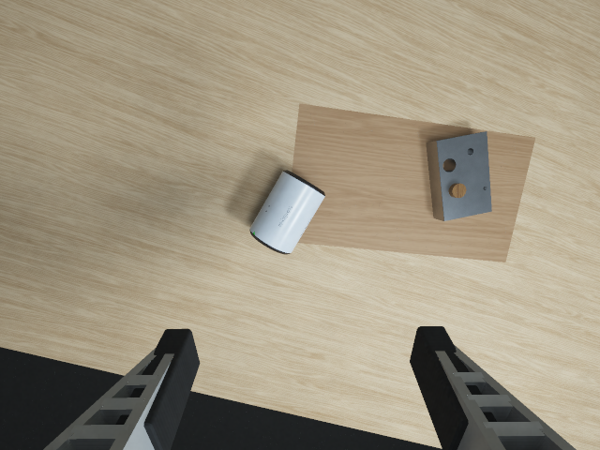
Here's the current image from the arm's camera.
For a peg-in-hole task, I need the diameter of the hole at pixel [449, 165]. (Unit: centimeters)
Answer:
~2.1 cm
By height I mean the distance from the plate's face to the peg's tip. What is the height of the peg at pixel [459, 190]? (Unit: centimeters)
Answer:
~1.0 cm
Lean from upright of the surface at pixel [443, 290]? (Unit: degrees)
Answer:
~90 degrees
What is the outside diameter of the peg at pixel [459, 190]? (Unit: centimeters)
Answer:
~2.3 cm
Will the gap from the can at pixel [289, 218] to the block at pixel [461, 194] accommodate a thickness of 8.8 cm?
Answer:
yes
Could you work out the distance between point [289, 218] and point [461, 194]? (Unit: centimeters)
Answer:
~27.7 cm
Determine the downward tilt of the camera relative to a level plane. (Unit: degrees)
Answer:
~79 degrees
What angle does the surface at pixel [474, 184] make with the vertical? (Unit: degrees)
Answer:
~90 degrees
